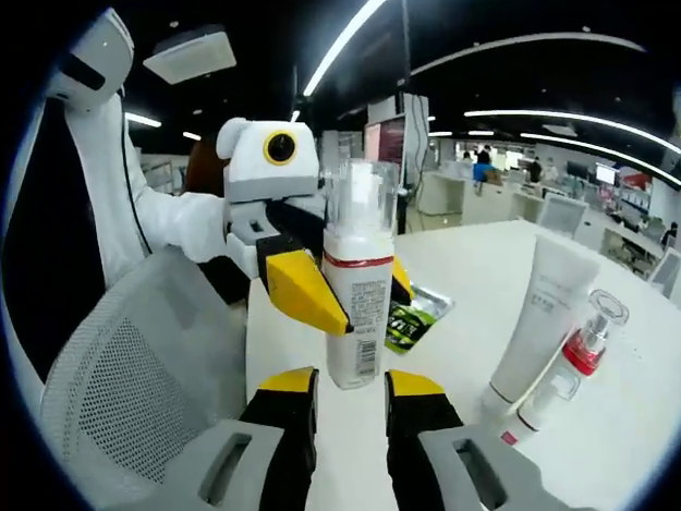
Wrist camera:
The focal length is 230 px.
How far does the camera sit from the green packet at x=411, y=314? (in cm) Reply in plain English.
From where the picture was taken, the green packet at x=411, y=314 is about 34.3 cm away.

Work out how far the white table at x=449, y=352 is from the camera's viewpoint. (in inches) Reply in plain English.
The white table at x=449, y=352 appears at a camera distance of 10.3 in.

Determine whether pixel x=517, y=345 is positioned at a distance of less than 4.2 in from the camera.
No.

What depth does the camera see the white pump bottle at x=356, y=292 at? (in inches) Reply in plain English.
The estimated depth of the white pump bottle at x=356, y=292 from the camera is 3.8 in.

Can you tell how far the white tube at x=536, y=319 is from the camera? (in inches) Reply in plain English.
Relative to the camera, the white tube at x=536, y=319 sits at a depth of 4.9 in.

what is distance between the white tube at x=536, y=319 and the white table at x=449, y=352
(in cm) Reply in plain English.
The vector from the white tube at x=536, y=319 to the white table at x=449, y=352 has a length of 15.9 cm.

